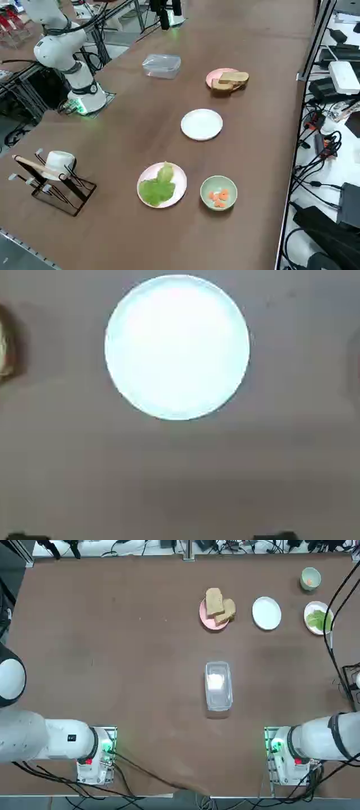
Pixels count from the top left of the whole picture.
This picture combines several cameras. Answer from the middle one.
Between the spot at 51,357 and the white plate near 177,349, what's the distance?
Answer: I'd say 0.171 meters.
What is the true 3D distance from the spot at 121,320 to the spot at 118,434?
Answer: It comes to 0.154 meters.
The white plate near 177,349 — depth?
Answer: About 0.599 meters.
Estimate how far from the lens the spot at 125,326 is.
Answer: 0.592 meters, roughly.
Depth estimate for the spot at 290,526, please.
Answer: Around 0.628 meters.
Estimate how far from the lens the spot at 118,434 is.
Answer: The depth is 0.627 meters.
